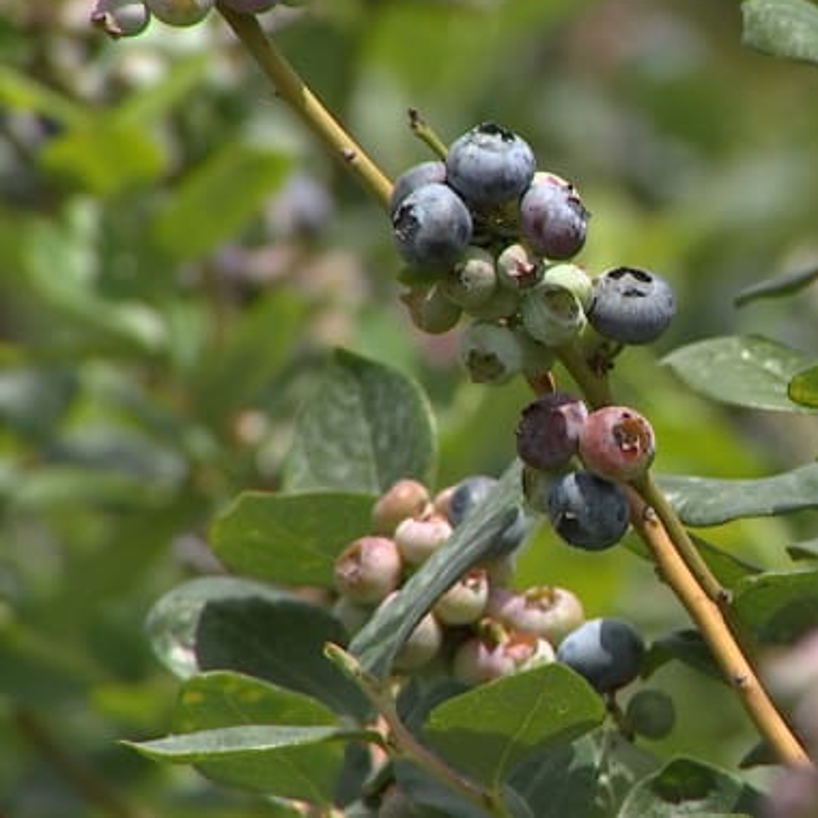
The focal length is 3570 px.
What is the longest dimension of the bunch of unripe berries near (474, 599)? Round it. 6cm
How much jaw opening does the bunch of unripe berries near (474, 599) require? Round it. 4cm
